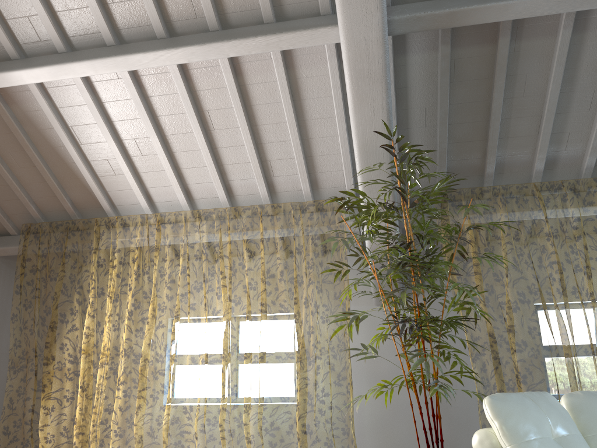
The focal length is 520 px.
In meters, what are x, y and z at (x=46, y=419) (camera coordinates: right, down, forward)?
(-10.08, 7.82, 20.66)

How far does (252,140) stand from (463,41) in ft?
6.34

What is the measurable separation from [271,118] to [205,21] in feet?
3.24

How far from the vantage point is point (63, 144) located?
4932 mm

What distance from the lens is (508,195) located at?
408 inches

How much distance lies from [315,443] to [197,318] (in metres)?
4.52

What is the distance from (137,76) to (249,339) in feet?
51.6

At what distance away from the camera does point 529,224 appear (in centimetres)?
1008

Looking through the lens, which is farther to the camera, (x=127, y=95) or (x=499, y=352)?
(x=499, y=352)

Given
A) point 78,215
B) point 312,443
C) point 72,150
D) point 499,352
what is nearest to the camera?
point 72,150

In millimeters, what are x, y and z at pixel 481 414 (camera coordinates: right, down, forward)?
(3279, 3415, 9276)

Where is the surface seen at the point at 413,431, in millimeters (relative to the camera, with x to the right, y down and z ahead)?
(1122, 2030, 5064)

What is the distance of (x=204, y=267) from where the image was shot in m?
13.6

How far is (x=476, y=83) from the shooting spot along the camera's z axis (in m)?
4.17

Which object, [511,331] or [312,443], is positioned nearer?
[312,443]

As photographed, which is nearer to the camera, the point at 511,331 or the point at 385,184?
the point at 385,184

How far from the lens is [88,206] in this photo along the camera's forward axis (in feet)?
18.2

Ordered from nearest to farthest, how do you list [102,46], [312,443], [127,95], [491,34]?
[491,34]
[102,46]
[127,95]
[312,443]

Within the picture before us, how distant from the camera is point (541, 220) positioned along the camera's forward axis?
33.1 feet

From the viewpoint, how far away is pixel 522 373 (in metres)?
9.25

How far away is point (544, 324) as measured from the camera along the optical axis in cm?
939

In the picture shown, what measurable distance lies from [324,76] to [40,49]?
2332 millimetres

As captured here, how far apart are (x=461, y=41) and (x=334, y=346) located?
349 inches
